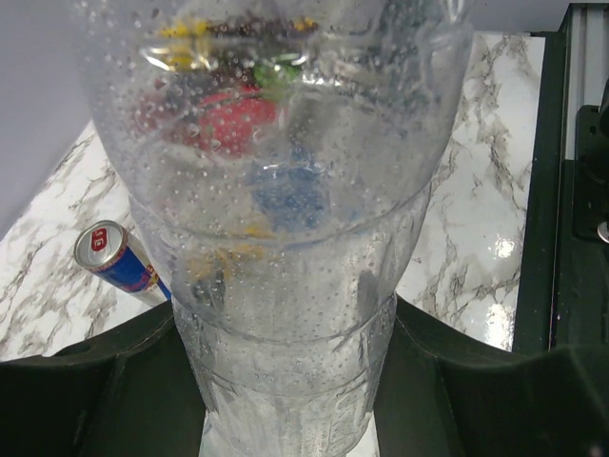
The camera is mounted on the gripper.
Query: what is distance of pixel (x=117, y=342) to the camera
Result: 8.0 cm.
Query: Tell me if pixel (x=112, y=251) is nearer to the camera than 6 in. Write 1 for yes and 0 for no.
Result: 0
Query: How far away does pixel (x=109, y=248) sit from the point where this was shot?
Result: 35.2 cm.
